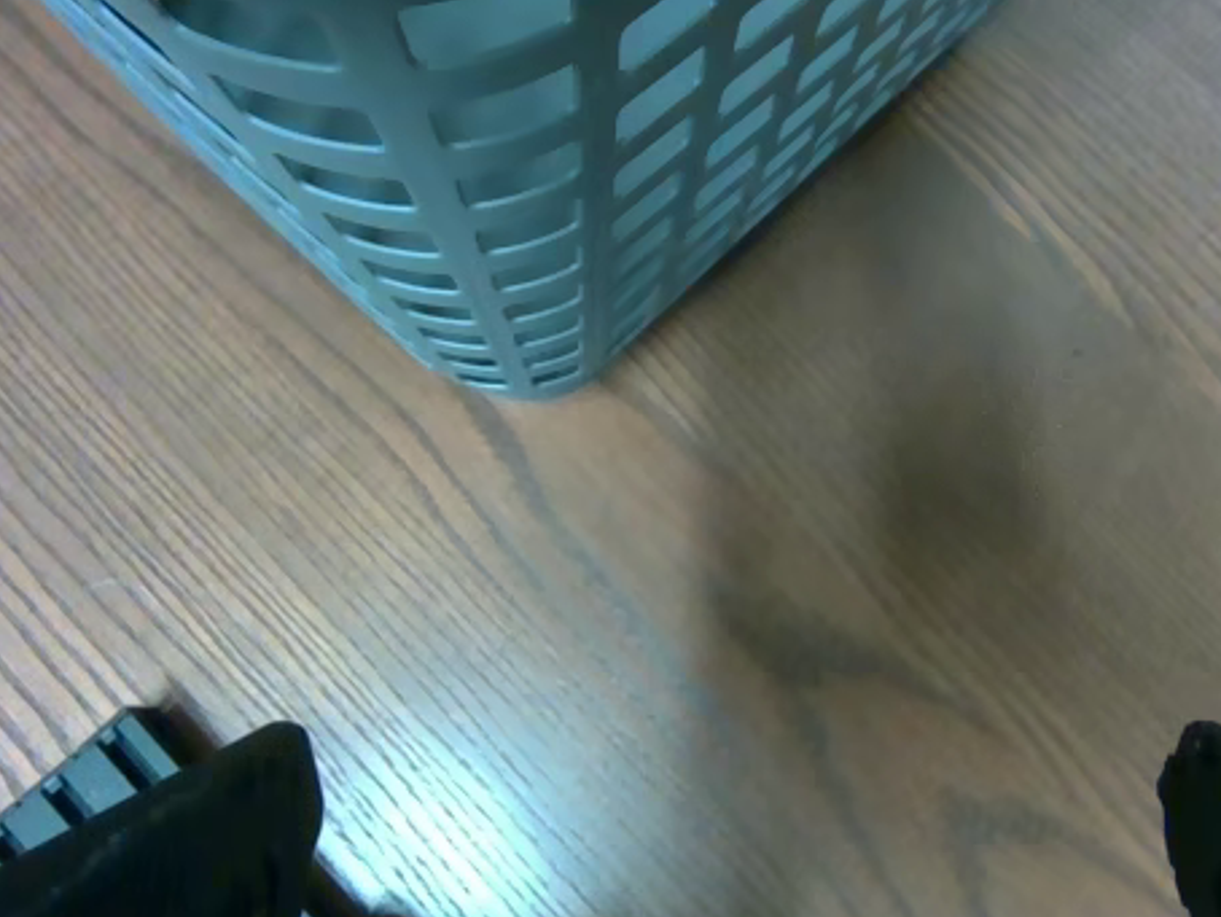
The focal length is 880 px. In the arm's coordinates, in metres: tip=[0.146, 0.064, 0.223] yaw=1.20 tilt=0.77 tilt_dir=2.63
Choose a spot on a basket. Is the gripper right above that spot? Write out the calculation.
Basket: at (509, 146)
Going straight down, the gripper lands at: (646, 755)
Offset right in the image ≈ -0.036 m
Offset up in the image ≈ 0.107 m
Image right, in the arm's axes = (cos(yaw), sin(yaw)) = (cos(1.20), sin(1.20)) = (0.362, 0.932)
Image up, in the arm's axes = (-sin(yaw), cos(yaw)) = (-0.932, 0.362)
Move = offset right × image right + offset up × image up = -0.036 × (0.362, 0.932) + 0.107 × (-0.932, 0.362) = (-0.113, 0.005) m
Target = tip + move = (0.146, 0.064) + (-0.113, 0.005) = (0.033, 0.069) m
Distance to move = √((-0.113)² + 0.005²) = 0.113 m
Lined up (within 0.02 m)? 0.113 ≥ 0.02, so no
